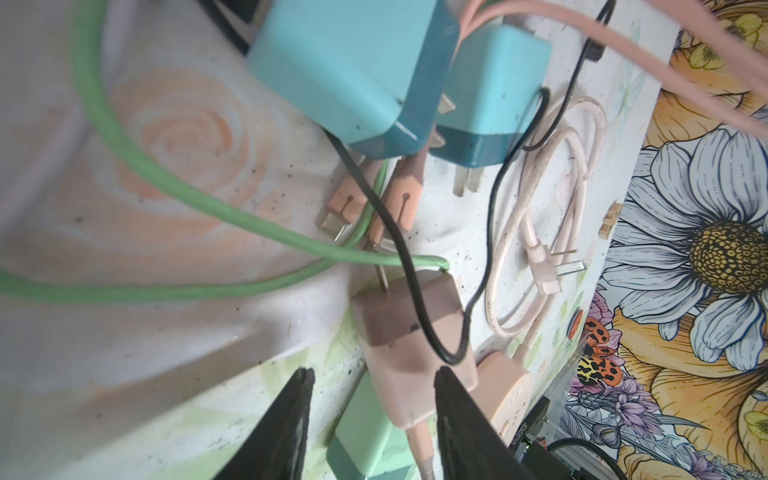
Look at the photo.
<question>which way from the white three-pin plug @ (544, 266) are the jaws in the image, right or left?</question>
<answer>Left.</answer>
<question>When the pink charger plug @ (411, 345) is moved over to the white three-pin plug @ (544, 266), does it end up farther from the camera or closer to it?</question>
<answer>Farther.</answer>
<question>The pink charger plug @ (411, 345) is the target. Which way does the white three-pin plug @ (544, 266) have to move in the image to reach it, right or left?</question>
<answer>Left.</answer>
